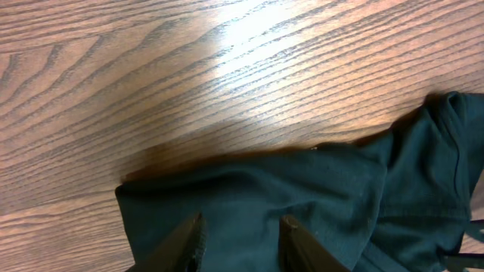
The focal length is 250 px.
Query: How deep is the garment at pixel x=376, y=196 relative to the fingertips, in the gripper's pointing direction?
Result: Roughly 11.7 cm.
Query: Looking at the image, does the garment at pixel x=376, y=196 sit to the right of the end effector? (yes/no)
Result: Yes.
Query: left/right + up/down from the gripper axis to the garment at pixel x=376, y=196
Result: Right: 13.1 cm, then down: 8.4 cm.
